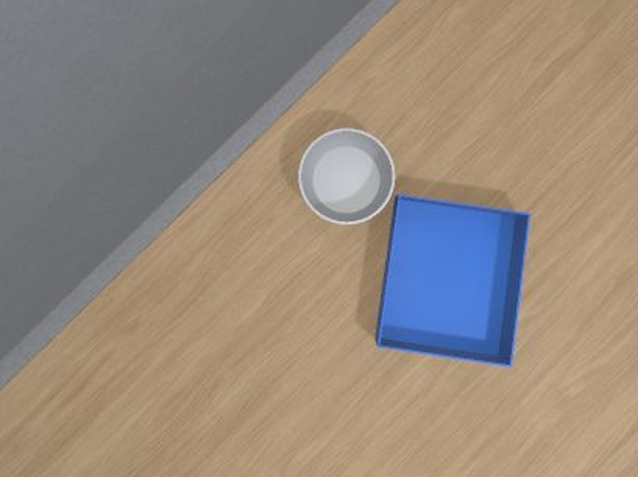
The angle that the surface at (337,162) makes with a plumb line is 90 deg.
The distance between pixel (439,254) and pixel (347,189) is 14 centimeters.
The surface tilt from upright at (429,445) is 90 deg.
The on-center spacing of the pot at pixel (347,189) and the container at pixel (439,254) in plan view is 17 centimeters.
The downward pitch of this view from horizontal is 88 deg.
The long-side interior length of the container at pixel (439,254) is 17 centimeters.
